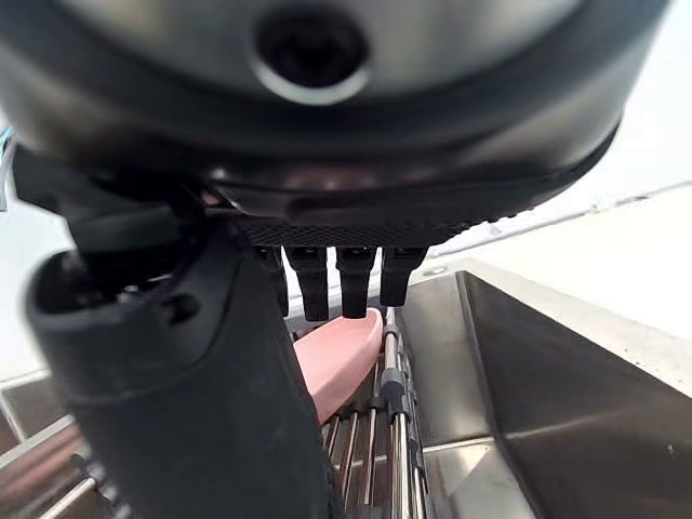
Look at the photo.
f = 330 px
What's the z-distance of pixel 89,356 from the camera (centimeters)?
About 4.8 cm.

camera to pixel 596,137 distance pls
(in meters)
About 0.056 m.

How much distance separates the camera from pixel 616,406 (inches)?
About 4.2 in.

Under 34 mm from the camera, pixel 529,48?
No.

